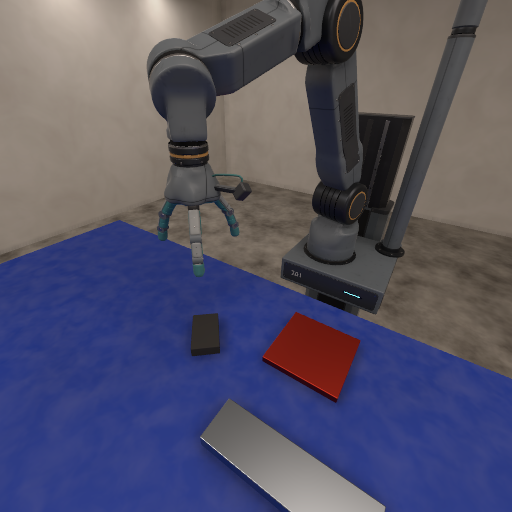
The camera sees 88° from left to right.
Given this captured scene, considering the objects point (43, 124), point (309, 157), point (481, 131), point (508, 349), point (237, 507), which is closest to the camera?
point (237, 507)

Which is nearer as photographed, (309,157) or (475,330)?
(475,330)

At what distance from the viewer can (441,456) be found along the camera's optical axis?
41.8 cm

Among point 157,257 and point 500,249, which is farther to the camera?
point 500,249

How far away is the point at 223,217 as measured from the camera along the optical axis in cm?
318.5

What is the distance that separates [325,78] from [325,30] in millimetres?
79

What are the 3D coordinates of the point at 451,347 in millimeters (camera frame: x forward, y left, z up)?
(1625, -1197, -560)

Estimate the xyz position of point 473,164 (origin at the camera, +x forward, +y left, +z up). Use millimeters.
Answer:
(2824, -2315, 974)

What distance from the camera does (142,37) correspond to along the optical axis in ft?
9.246

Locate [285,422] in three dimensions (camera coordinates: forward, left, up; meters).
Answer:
(0.455, -0.051, -0.286)

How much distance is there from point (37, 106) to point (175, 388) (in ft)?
9.553

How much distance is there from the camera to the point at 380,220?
899 mm

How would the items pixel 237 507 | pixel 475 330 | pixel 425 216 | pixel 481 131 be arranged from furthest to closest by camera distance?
1. pixel 425 216
2. pixel 481 131
3. pixel 475 330
4. pixel 237 507

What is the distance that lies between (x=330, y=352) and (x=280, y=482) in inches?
10.04

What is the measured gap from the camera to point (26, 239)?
8.216 ft

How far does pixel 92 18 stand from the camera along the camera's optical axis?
2.410 metres

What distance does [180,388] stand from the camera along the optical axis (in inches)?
19.76

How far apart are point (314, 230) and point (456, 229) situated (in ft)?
10.230

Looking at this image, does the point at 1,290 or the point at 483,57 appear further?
the point at 483,57

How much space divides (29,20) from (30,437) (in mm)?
3051

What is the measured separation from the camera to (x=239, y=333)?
61.9cm

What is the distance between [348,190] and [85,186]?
2.983 metres

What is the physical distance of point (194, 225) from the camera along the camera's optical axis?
16.17 inches
